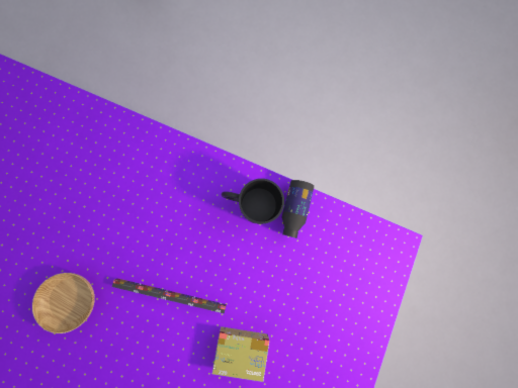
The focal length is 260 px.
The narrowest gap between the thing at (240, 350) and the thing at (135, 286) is 2.8 centimeters.
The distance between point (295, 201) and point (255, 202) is 8.8 centimeters.
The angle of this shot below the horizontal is 81°.
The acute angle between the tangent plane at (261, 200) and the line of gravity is 90°.
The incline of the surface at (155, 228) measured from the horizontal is 0°.
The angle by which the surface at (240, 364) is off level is 0°.
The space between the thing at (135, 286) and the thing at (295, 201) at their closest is 17.6 centimeters.
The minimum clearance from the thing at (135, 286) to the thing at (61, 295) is 3.1 centimeters.
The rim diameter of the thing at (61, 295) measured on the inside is 10.3 centimeters.
